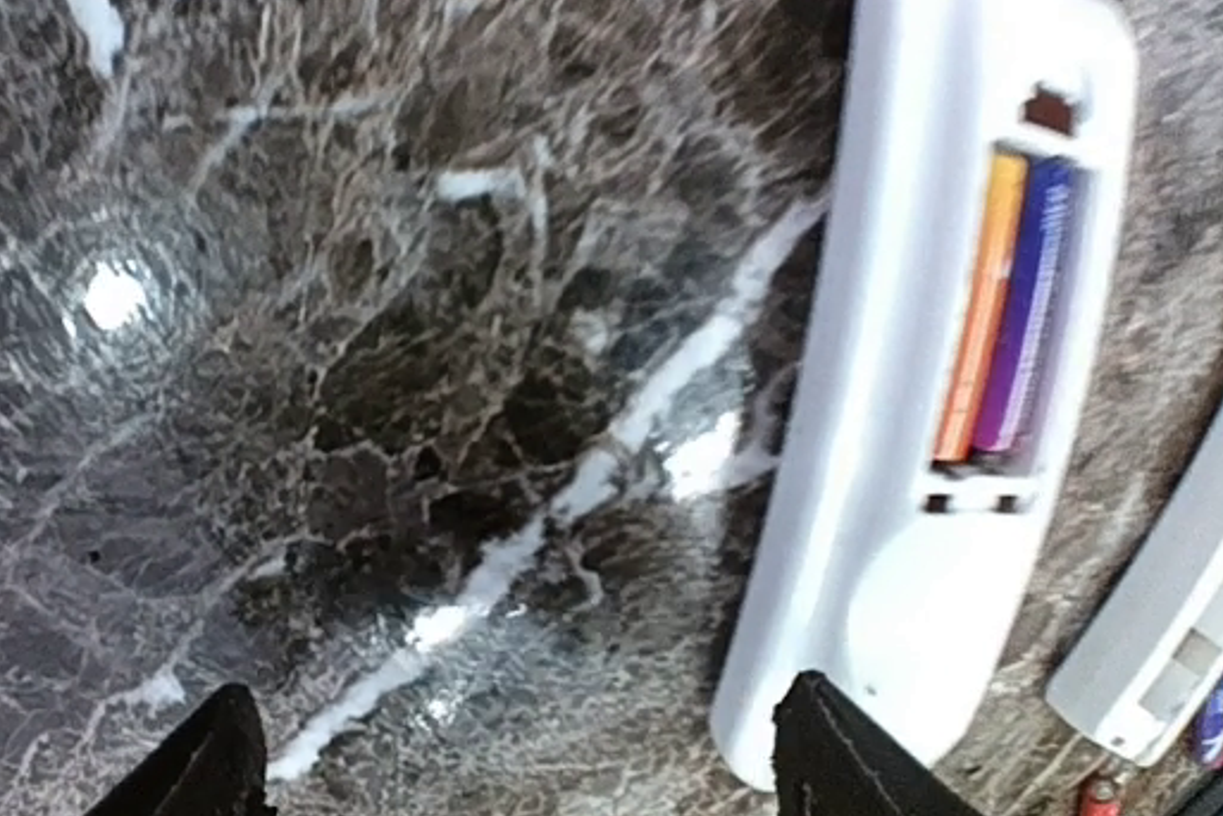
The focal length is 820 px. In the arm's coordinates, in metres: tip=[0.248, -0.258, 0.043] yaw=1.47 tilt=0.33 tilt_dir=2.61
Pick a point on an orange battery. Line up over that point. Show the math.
Orange battery: pixel (1009, 170)
Going straight down, the gripper lands at: (498, 627)
Error right in the picture: about 0.067 m
Error up in the picture: about 0.068 m
Picture right, in the arm's axes = (cos(yaw), sin(yaw)) = (cos(1.47), sin(1.47)) = (0.101, 0.995)
Picture up, in the arm's axes = (-sin(yaw), cos(yaw)) = (-0.995, 0.101)
Move = error right * picture right + error up * picture up = 0.067 * (0.101, 0.995) + 0.068 * (-0.995, 0.101) = (-0.061, 0.074) m
New position = tip + move = (0.248, -0.258) + (-0.061, 0.074) = (0.187, -0.184) m
Length of the move = sqrt((-0.061)^2 + 0.074^2) = 0.096 m
Lined up already (within 0.02 m)? 0.096 >= 0.02, so no
